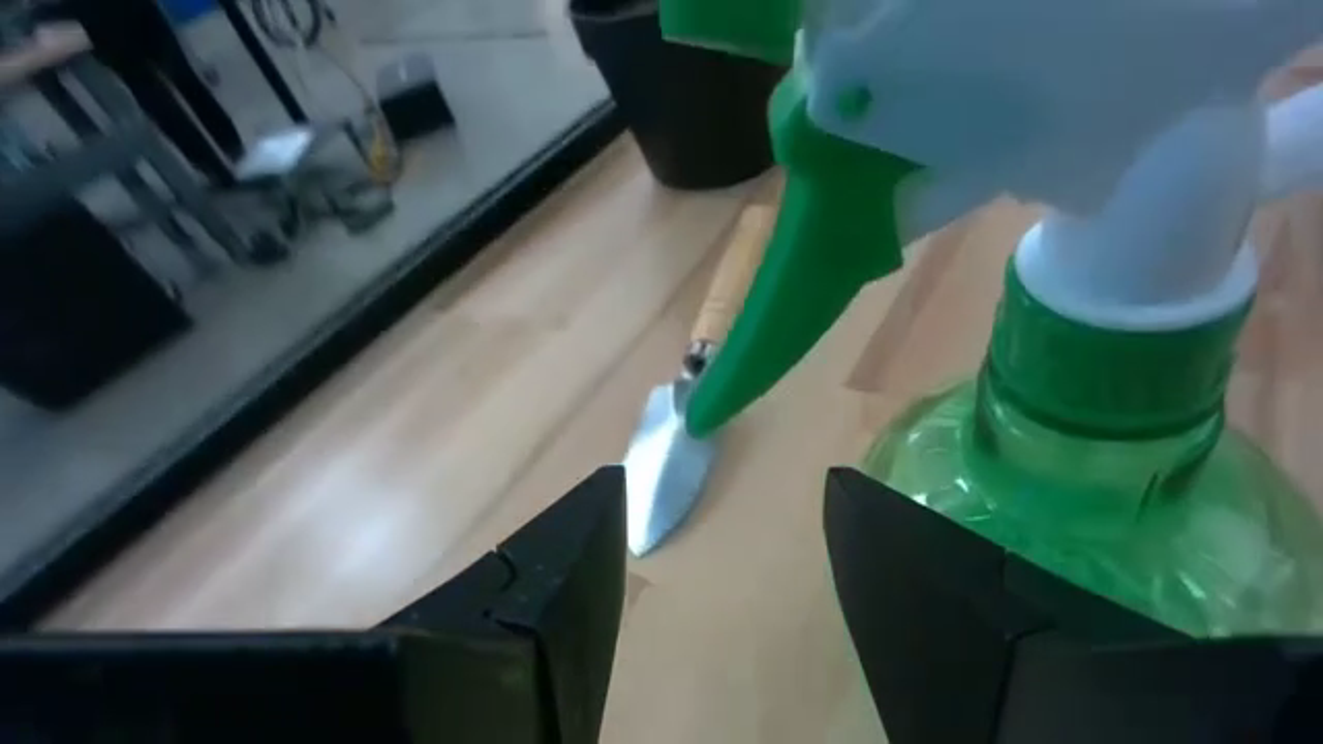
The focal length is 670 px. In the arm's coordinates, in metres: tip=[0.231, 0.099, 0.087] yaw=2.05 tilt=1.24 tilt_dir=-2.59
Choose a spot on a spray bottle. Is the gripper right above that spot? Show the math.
Spray bottle: at (1071, 104)
Where the gripper would land: (786, 731)
Error right in the picture ≈ 0.046 m
Error up in the picture ≈ 0.002 m
Picture right, in the arm's axes = (cos(yaw), sin(yaw)) = (cos(2.05), sin(2.05)) = (-0.461, 0.887)
Picture up, in the arm's axes = (-sin(yaw), cos(yaw)) = (-0.887, -0.461)
Move = error right · picture right + error up · picture up = 0.046 · (-0.461, 0.887) + 0.002 · (-0.887, -0.461) = (-0.023, 0.040) m
Goal = tip + move = (0.231, 0.099) + (-0.023, 0.040) = (0.208, 0.139) m
Distance to move = √((-0.023)² + 0.040²) = 0.046 m
Lined up (within 0.02 m)? 0.046 ≥ 0.02, so no
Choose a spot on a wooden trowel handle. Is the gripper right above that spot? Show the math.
Wooden trowel handle: at (718, 300)
Where the gripper would land: (786, 731)
Error right in the picture ≈ -0.003 m
Error up in the picture ≈ 0.159 m
Picture right, in the arm's axes = (cos(yaw), sin(yaw)) = (cos(2.05), sin(2.05)) = (-0.461, 0.887)
Picture up, in the arm's axes = (-sin(yaw), cos(yaw)) = (-0.887, -0.461)
Move = error right · picture right + error up · picture up = -0.003 · (-0.461, 0.887) + 0.159 · (-0.887, -0.461) = (-0.140, -0.076) m
Goal = tip + move = (0.231, 0.099) + (-0.140, -0.076) = (0.091, 0.023) m
Distance to move = √((-0.140)² + (-0.076)²) = 0.159 m
Lined up (within 0.02 m)? 0.159 ≥ 0.02, so no
